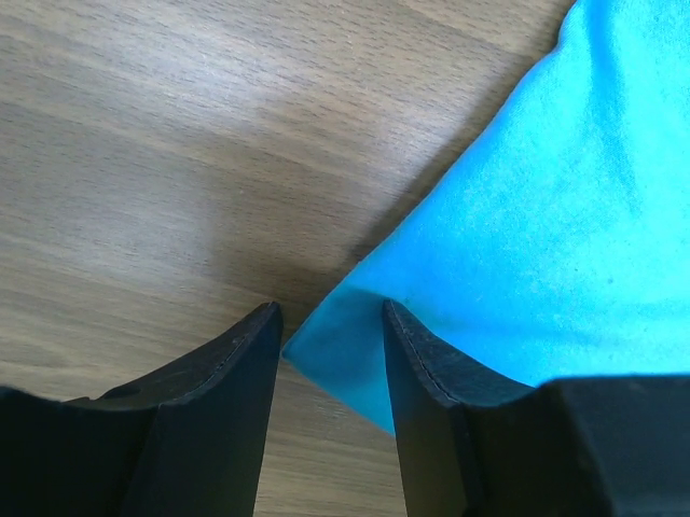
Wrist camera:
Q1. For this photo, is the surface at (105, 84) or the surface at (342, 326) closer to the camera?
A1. the surface at (105, 84)

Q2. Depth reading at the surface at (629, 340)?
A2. 163 millimeters

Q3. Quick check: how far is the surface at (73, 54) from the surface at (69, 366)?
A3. 101 millimeters

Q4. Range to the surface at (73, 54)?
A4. 119 millimeters

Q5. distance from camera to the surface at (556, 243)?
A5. 148 millimeters

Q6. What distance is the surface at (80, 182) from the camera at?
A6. 129 millimeters

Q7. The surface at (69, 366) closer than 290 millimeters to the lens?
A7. yes

